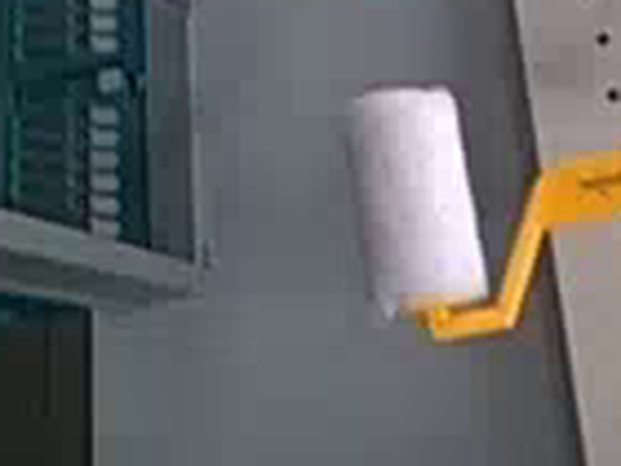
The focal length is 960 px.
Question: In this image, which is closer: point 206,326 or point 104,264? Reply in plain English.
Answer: Point 104,264 is the nearer one.

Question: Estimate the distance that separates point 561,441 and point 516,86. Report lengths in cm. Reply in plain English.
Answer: Best guess: 17.4 centimeters.

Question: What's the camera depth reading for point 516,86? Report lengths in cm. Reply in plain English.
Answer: Approximately 47.6 centimeters.

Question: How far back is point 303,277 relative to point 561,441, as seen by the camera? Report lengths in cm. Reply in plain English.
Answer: I'd say 7.7 centimeters.

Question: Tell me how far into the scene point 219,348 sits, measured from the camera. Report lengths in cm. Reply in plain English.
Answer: It's about 52.8 centimeters away.

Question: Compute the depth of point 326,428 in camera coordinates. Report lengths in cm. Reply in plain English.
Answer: Around 49.4 centimeters.

